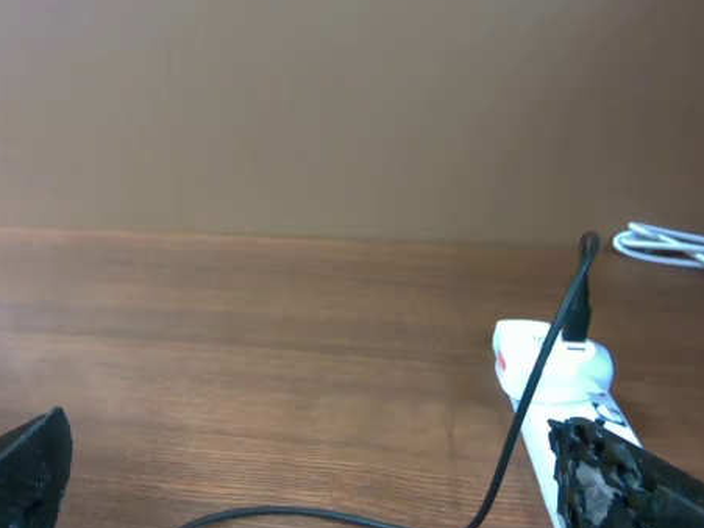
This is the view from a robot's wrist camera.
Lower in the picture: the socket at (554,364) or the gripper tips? the gripper tips
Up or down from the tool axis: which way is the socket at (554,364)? down
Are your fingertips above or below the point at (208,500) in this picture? above
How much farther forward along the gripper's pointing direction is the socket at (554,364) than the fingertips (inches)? 7.9
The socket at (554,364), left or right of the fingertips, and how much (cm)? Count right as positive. 15.7
